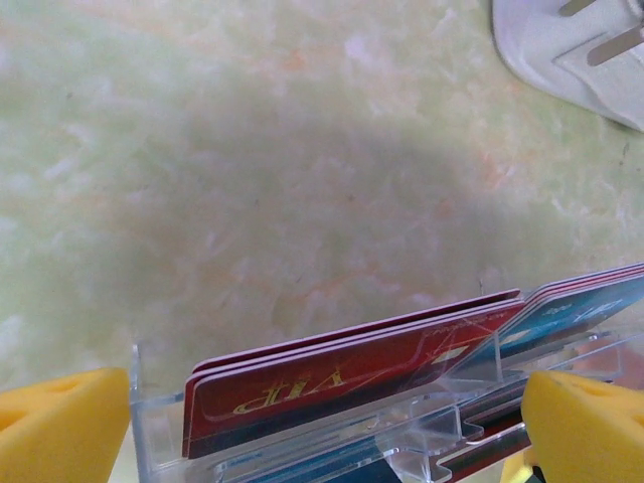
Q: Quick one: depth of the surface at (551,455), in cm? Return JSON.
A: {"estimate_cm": 8.5}
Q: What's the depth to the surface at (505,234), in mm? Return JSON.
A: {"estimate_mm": 264}
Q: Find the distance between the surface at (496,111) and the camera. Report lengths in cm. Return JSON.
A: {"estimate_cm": 27.4}
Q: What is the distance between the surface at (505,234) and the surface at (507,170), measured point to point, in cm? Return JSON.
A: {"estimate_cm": 4.6}
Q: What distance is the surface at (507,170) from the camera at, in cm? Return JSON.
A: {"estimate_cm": 27.2}
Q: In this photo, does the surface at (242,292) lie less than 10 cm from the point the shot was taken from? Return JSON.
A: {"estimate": false}
